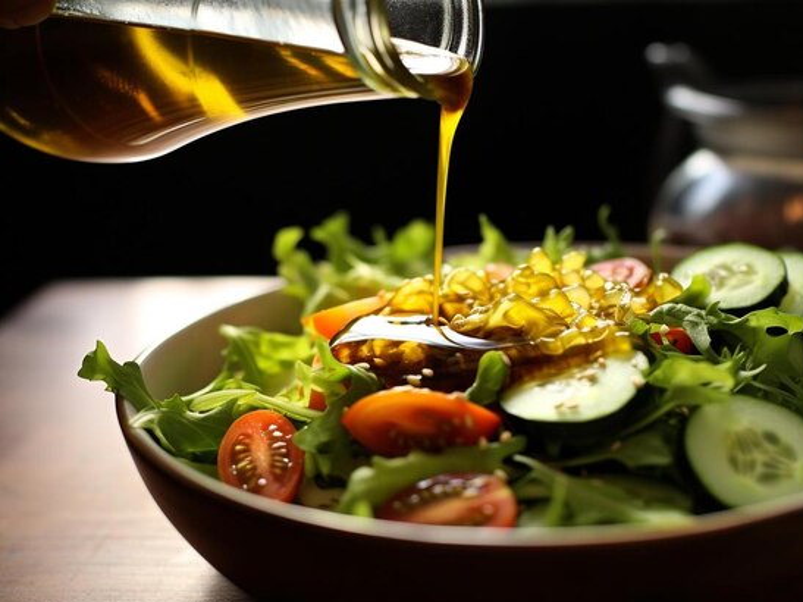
Estimate the distance between the camera and the cucumber slice at [576, 401]. I need it in millimetres. Leave out the unit. 450
does the arugula leaf at [596, 498] sit further than 800 mm away from the lens
Yes or no? no
how far the cucumber slice at [576, 401] from the tomato slice at [417, 420]
I need it in millimetres. Leave out the unit. 41
